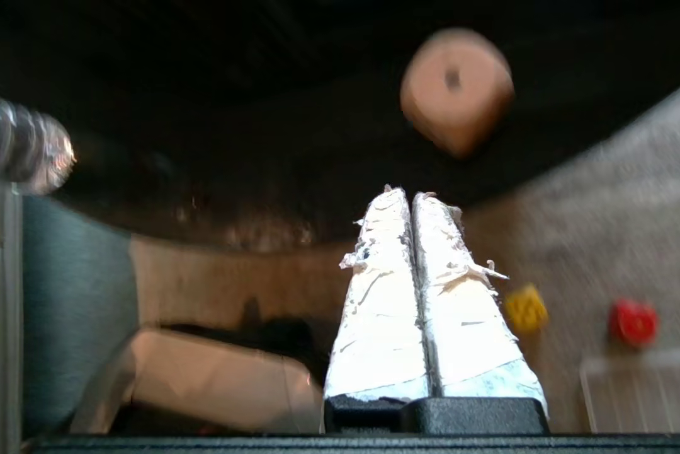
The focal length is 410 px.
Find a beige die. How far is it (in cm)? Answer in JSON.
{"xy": [456, 88], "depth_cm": 23.4}
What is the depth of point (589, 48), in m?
0.264
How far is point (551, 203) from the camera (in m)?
0.677
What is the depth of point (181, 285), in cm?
84.8
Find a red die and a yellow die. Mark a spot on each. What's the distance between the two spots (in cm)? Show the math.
Red die: pixel (633, 323), depth ~ 60.0 cm
Yellow die: pixel (526, 307), depth ~ 64.2 cm
Difference in the image plane ~ 14.6 cm
Depth difference = 64.2 - 60.0 = 4.2 cm
Straight-line distance = sqrt(difference in the image plane**2 + depth difference**2) = sqrt(14.6**2 + 4.2**2) = 15.2 cm
